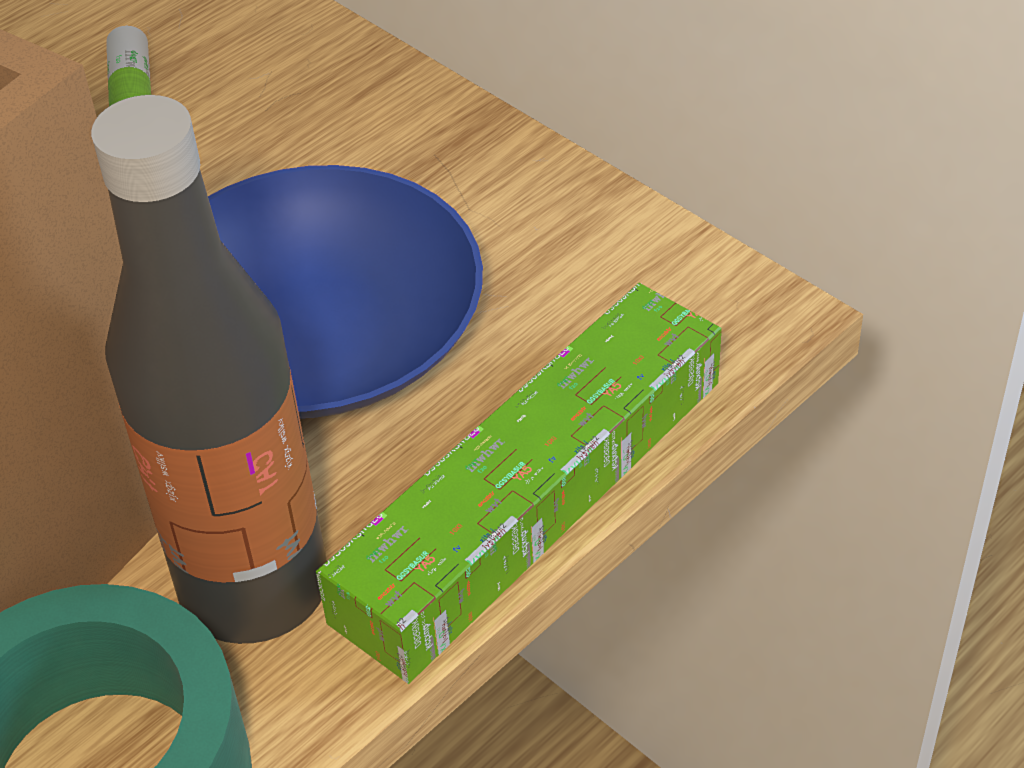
1. What distance separates the box at (518, 481) from the camera?
70.6 centimeters.
2. In three-dimensional space, how far apart are point (471, 155) and the bowl at (353, 276)?
10.1 centimeters.
3. how far away is the bottle at (205, 388) from the camera in this shot
60.0 centimeters.
4. Looking at this photo, is the bowl at (353, 276) or point (236, 559) farther from where the picture was taken?
The bowl at (353, 276).
